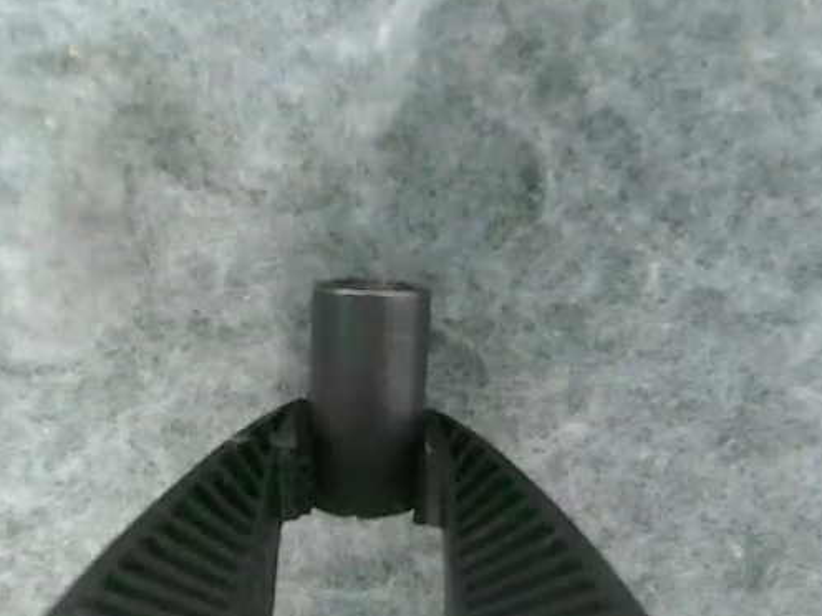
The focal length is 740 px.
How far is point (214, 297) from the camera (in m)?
0.128
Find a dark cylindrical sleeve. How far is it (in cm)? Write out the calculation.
Location: (370, 355)
Opposite edges: (360, 515), (372, 281)
Apparent size = sqrt((372 - 360)^2 + (515 - 281)^2) = 234 px
True size: about 3.7 cm
Distance from the camera = focal length * true size / apparent size = 740 * 3.7 / 234 = 11.7 cm
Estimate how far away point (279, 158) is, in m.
0.122
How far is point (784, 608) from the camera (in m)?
0.139
